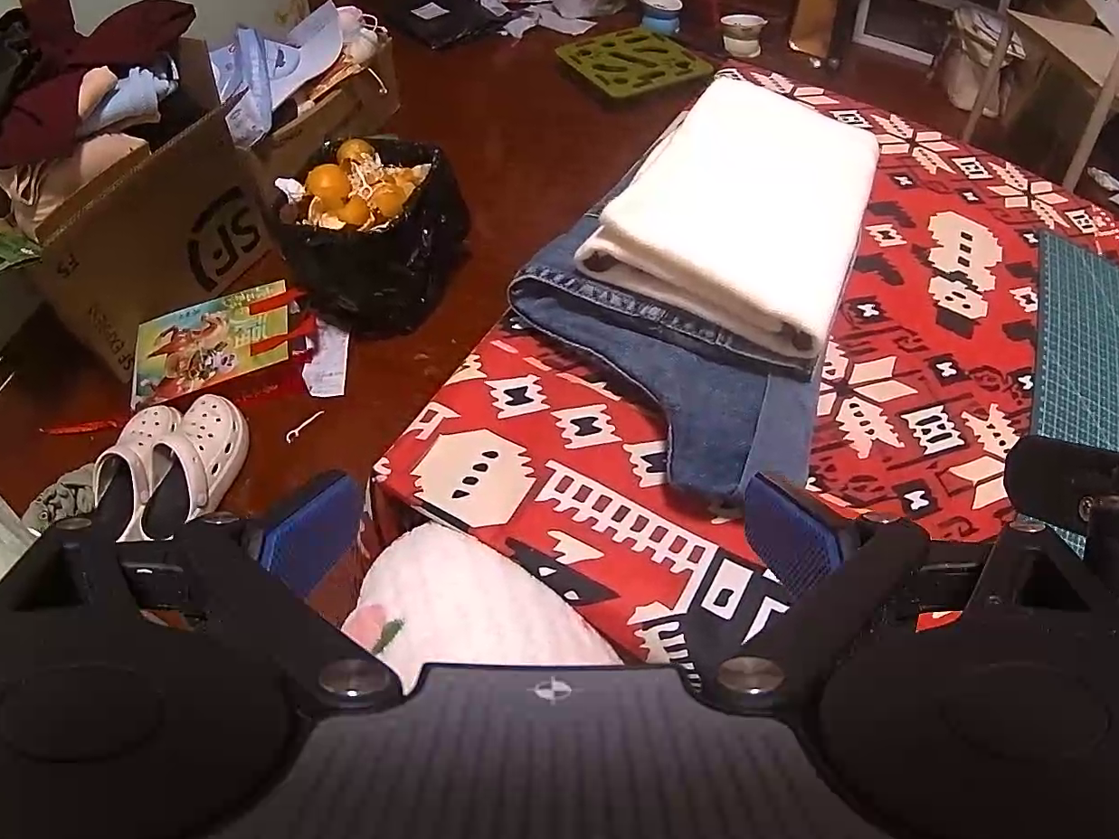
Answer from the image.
The cardboard box seen at (165, 229) or the red patterned cloth: which one is nearer the camera? Reply in plain English.
When the cardboard box seen at (165, 229) and the red patterned cloth are compared by distance to the camera, the closer is the red patterned cloth.
How wide is the white garment seen at (738, 225), so I know how far to open the claw? Reply in plain English.
The breadth of the white garment seen at (738, 225) is about 0.140m.
distance camera the white garment seen at (738, 225)
Reply in plain English.
The range from the camera to the white garment seen at (738, 225) is 0.382m.
